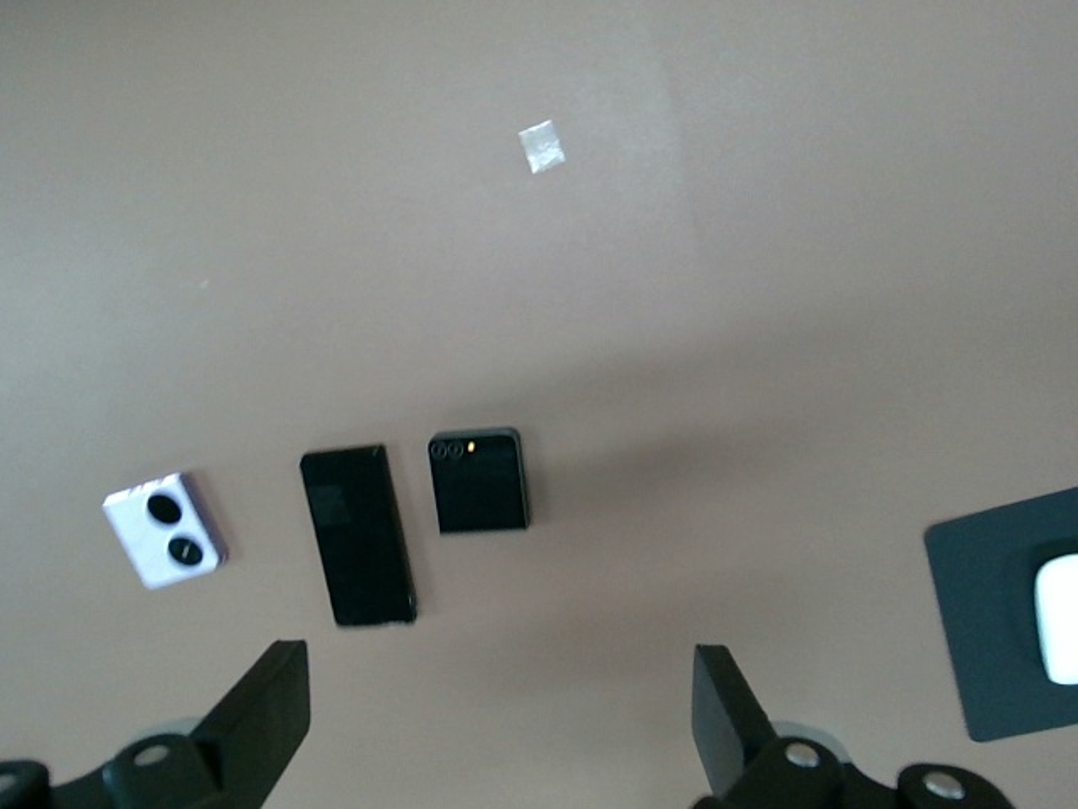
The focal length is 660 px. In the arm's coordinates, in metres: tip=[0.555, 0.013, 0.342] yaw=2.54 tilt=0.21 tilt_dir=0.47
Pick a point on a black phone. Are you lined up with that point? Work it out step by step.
Black phone: pixel (346, 481)
Where the gripper would land: (576, 370)
Gap right in the picture ≈ -0.186 m
Gap up in the picture ≈ -0.089 m
Picture right, in the arm's axes = (cos(yaw), sin(yaw)) = (cos(2.54), sin(2.54)) = (-0.824, 0.566)
Picture up, in the arm's axes = (-sin(yaw), cos(yaw)) = (-0.566, -0.824)
Move = gap right × picture right + gap up × picture up = -0.186 × (-0.824, 0.566) + (-0.089) × (-0.566, -0.824) = (0.204, -0.032) m
Goal = tip + move = (0.555, 0.013) + (0.204, -0.032) = (0.759, -0.019) m
Length of the move = √(0.204² + (-0.032)²) = 0.206 m
Lined up (within 0.02 m)? 0.206 ≥ 0.02, so no
